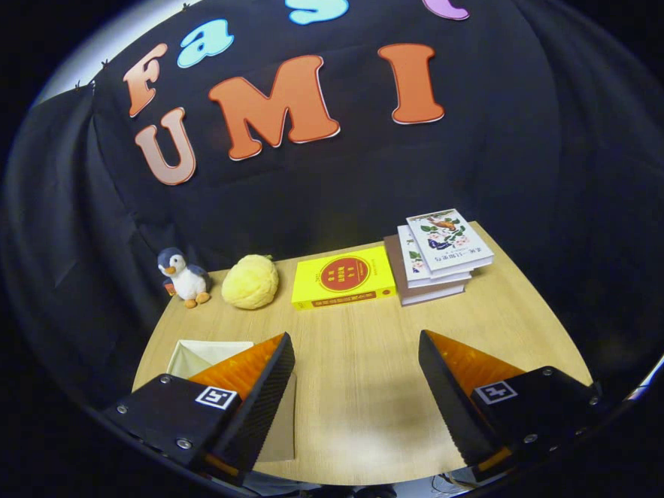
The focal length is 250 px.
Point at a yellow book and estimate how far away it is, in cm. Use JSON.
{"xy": [343, 278], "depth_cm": 62.2}
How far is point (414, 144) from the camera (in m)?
0.678
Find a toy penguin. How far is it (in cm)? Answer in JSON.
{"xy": [186, 274], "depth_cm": 64.7}
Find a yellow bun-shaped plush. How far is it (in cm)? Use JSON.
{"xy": [250, 286], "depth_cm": 58.8}
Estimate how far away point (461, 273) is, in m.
0.534
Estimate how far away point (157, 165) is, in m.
0.708
